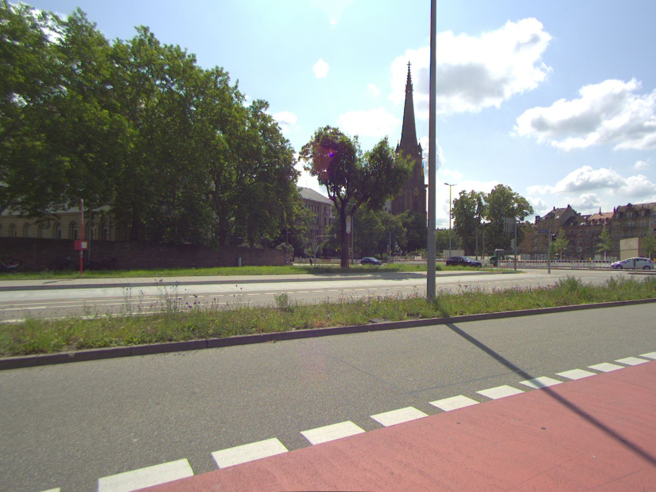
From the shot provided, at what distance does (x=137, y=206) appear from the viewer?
32.5 m

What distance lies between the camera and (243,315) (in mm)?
7286

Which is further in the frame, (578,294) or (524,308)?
(578,294)

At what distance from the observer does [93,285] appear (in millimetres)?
16524

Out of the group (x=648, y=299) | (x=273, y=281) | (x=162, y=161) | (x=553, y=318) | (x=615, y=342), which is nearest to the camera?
(x=615, y=342)

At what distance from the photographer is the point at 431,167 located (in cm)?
981

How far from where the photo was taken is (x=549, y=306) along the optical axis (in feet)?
33.3

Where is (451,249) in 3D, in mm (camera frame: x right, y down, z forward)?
(22878, 611, 74954)

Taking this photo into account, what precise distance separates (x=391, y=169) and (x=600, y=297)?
20.2 meters

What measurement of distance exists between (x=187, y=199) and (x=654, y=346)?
35.5 m

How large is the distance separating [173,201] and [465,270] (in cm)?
2630

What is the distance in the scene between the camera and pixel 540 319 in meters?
8.60

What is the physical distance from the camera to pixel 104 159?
2802cm

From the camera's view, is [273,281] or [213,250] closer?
[273,281]

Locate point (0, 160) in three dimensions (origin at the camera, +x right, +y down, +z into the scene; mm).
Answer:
(-19187, -4833, 23700)

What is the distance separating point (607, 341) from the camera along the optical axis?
664cm

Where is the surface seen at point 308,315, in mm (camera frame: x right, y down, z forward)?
(-353, 1218, 7327)

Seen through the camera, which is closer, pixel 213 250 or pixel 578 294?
pixel 578 294

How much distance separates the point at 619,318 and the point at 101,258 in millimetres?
33076

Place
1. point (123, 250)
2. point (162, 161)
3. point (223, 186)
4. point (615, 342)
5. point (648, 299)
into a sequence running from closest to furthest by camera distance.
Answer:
point (615, 342)
point (648, 299)
point (162, 161)
point (123, 250)
point (223, 186)

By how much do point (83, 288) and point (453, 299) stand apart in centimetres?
1393

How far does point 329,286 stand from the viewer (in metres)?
16.9

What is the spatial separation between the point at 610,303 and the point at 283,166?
3552 centimetres
